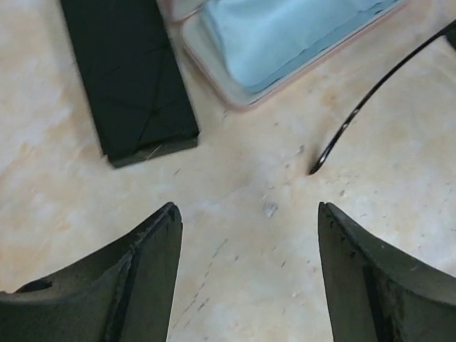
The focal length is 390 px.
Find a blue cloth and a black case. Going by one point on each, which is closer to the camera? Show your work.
Blue cloth: at (269, 27), depth ≈ 25.7 cm
Black case: at (128, 68), depth ≈ 20.6 cm
Compare the depths: 20.6 < 25.7
Closer to the camera: black case
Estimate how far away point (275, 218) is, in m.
0.240
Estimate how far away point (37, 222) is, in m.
0.223
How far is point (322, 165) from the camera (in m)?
0.250
